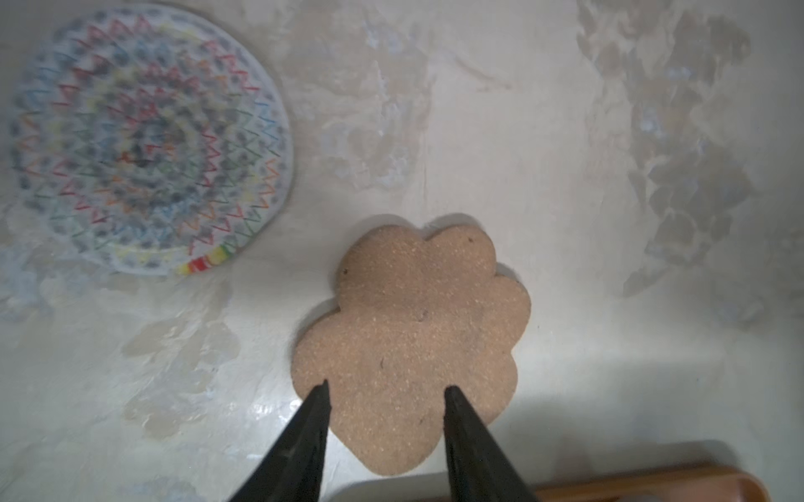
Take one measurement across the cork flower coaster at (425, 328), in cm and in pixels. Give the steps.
Physical size ≈ 12.1 cm
Edges: (342, 259), (490, 421)
Apparent size = √((490 − 342)² + (421 − 259)²) = 219 px
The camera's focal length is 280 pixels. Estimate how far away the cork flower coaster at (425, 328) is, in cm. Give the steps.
Depth = focal length × physical size / apparent size = 280 × 12.1 / 219 = 15.5 cm
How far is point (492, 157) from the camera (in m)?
0.151
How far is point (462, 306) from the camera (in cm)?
14.9
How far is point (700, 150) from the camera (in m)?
0.176
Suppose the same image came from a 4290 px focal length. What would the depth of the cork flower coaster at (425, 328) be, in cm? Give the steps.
Depth = focal length × physical size / apparent size = 4290 × 12.1 / 219 = 237.0 cm
